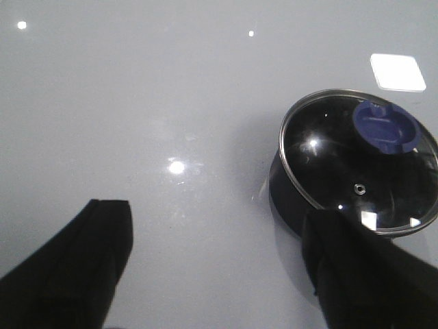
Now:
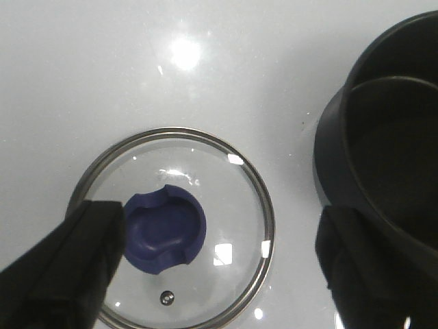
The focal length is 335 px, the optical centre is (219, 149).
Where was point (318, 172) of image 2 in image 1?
[270, 189]
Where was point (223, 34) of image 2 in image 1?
[211, 99]
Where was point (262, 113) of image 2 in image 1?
[233, 149]
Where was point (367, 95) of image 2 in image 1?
hidden
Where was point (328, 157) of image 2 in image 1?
[274, 169]
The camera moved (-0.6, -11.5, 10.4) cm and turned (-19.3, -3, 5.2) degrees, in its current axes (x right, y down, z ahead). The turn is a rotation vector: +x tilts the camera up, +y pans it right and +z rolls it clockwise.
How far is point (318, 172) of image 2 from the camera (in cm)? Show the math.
Match in image 1: (270, 189)
Lens distortion: small
With the camera's turn undone = (270, 189) rotated by (19.3, 3, -5.2) degrees = (288, 69)
Disparity in y = 69 - 172 = -103 px
Pixels from centre = 69 - 149 = -80 px
Depth = (focal length * move down - pixels from centre * move ahead) / disparity = (335 * (-11.5) - (-80) * 10.4) / (-103) = (-3852.5 - (-832)) / (-103) = -3020.5 / (-103) = 29.3 cm
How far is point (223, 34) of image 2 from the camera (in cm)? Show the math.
Match in image 1: (211, 99)
Lens distortion: small
With the camera's turn undone = (211, 99) rotated by (19.3, 3, -5.2) degrees = (218, -27)
Disparity in y = -27 - 34 = -61 px
Pixels from centre = -27 - 149 = -176 px
Depth = (focal length * move down - pixels from centre * move ahead) / disparity = (335 * (-11.5) - (-176) * 10.4) / (-61) = (-3852.5 - (-1830.4)) / (-61) = -2022.1 / (-61) = 33.1 cm
